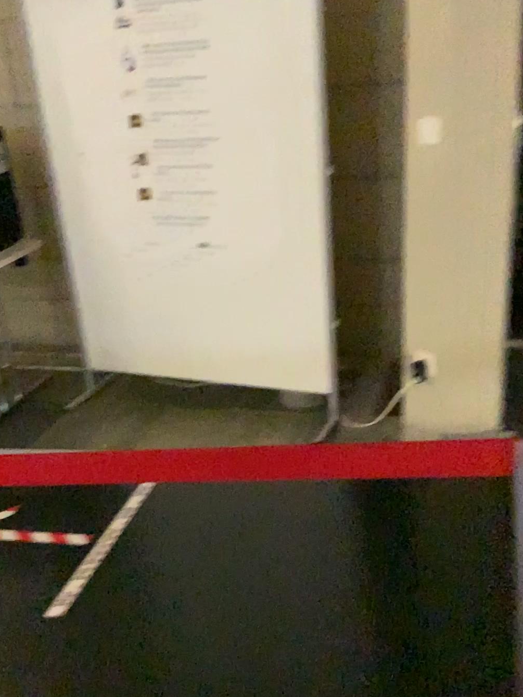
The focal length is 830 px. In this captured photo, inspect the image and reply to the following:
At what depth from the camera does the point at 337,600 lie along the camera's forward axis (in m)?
2.24

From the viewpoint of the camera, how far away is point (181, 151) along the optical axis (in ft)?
10.6

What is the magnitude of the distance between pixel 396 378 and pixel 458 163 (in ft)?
2.56

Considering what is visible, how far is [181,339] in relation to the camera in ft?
11.7

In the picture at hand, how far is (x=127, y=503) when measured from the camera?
9.26 ft

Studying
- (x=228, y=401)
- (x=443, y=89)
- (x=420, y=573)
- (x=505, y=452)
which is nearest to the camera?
(x=505, y=452)

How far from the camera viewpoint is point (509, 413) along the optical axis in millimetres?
2943

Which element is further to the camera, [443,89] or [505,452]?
[443,89]

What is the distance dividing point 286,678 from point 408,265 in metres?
1.44

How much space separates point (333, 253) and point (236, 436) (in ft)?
3.52

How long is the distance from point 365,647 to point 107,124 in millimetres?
2239

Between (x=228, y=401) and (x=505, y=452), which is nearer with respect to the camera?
(x=505, y=452)

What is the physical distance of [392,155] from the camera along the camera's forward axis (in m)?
2.77

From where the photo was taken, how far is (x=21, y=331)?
4.49 metres

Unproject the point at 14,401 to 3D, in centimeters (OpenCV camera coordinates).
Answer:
(-120, 26, 395)

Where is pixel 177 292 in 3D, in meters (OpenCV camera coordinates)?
(-0.35, -0.24, 3.47)

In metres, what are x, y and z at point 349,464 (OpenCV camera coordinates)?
(0.09, 0.12, 0.88)

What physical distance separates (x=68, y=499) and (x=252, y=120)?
5.03 ft

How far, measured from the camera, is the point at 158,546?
8.49ft

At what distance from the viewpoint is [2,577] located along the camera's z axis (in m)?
2.52

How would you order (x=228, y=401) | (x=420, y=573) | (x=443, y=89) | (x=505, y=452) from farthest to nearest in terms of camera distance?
(x=228, y=401) → (x=443, y=89) → (x=420, y=573) → (x=505, y=452)

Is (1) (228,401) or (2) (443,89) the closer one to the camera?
(2) (443,89)

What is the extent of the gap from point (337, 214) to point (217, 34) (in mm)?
1125
